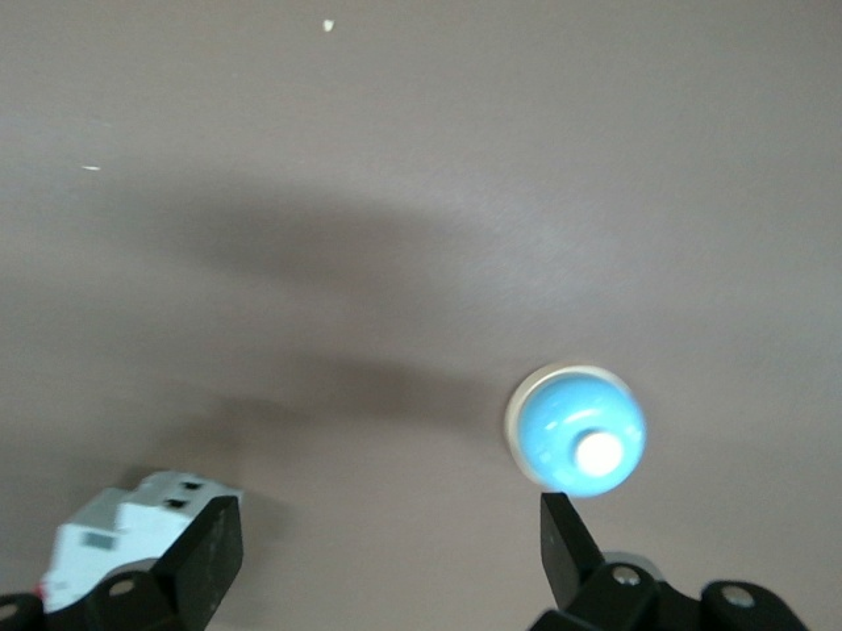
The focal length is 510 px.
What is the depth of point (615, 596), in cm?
9.8
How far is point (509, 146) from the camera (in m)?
0.240
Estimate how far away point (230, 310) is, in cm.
24.7
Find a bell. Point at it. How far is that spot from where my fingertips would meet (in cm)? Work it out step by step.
Where the fingertips would meet: at (390, 502), depth ≈ 16.4 cm
Bell: at (578, 429), depth ≈ 22.5 cm
Ahead = object depth - fingertip depth = 22.5 - 16.4 = 6.1 cm
Right of the fingertips ≈ 7.9 cm
Down from the fingertips ≈ -1.0 cm
Straight-line distance = √(ahead² + right² + down²) = √(6.1² + 7.9² + (-1.0)²) = 10.0 cm
